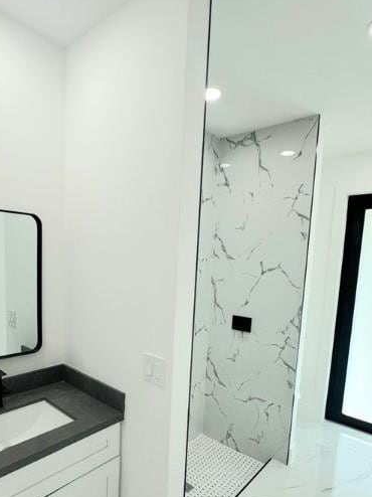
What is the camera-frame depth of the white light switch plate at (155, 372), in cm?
138.5
